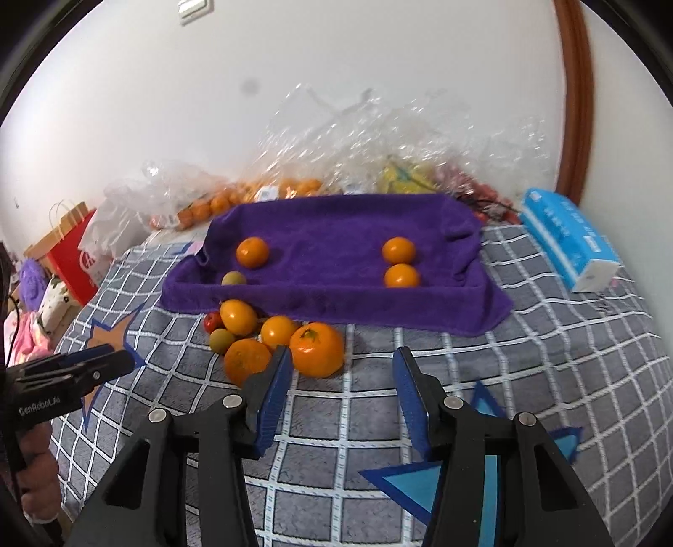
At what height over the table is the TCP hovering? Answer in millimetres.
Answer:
The tips are 70 millimeters up.
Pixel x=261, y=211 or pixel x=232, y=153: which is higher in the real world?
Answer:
Pixel x=232, y=153 is higher.
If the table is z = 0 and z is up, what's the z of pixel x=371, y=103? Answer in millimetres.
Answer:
It's 161 millimeters up.
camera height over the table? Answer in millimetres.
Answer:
The camera is at 184 millimeters.
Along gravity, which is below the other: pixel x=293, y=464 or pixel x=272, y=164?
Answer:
Pixel x=293, y=464 is lower.
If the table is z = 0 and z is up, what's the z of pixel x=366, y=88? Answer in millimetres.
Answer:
Its height is 194 millimeters.
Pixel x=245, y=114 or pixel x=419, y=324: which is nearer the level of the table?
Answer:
Pixel x=419, y=324 is lower.
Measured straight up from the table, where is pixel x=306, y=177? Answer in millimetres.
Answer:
It's 38 millimeters up.
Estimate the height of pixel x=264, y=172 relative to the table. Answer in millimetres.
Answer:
Its height is 60 millimeters.
